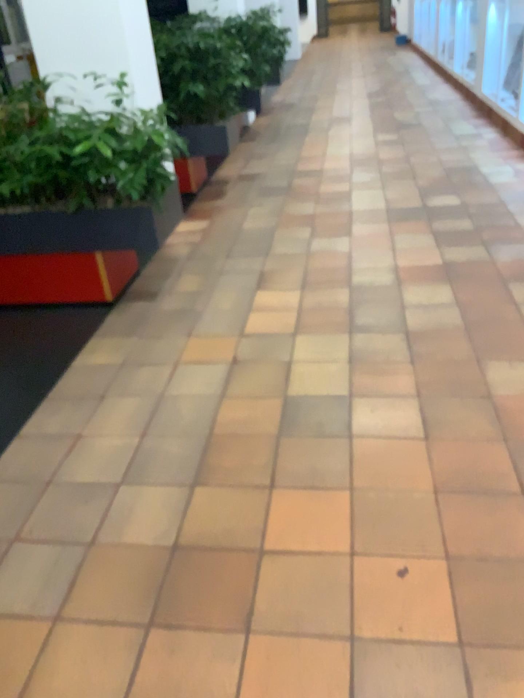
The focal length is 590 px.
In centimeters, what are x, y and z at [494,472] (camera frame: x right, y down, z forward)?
(73, 41, 184)

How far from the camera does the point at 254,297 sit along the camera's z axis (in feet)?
10.2

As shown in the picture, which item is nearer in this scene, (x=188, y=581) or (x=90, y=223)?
(x=188, y=581)

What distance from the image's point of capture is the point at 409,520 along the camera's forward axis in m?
1.70

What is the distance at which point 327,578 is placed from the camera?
1564 millimetres

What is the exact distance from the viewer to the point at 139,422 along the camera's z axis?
225 cm

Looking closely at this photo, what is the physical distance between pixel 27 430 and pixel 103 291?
40.6 inches

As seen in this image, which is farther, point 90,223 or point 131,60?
point 131,60

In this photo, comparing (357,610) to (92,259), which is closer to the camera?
(357,610)

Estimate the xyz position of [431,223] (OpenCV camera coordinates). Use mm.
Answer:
(1103, -763, 3820)

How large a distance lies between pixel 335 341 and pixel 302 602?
1.33 m

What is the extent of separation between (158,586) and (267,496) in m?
0.43

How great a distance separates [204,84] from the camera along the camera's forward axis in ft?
14.6

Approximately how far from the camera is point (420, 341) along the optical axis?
2.56 meters

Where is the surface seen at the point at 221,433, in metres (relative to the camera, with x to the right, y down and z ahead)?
(-0.14, 0.34, 2.15)

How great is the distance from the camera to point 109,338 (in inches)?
113

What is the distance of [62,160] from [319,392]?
61.6 inches

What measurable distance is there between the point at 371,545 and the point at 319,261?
82.3 inches

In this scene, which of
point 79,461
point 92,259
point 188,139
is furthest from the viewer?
point 188,139

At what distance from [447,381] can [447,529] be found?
0.74m

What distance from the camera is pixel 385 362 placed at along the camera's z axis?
2438 mm

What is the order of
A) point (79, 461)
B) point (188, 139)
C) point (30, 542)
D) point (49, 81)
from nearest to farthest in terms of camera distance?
point (30, 542) < point (79, 461) < point (49, 81) < point (188, 139)

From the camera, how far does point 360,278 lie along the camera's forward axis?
3195mm
